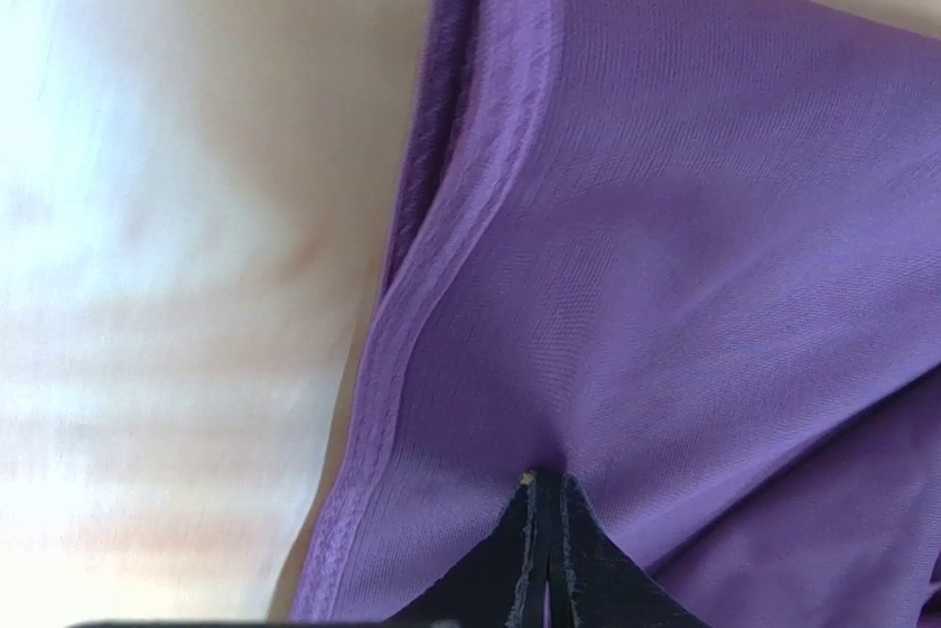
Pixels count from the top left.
Input: The cloth at <823, 268> is to the right of the end effector, true? Answer yes or no.
Output: yes
Input: Along the approach vector, what's the offset from the TCP to the cloth at <823, 268>? Measure in metres.
Output: 0.022 metres
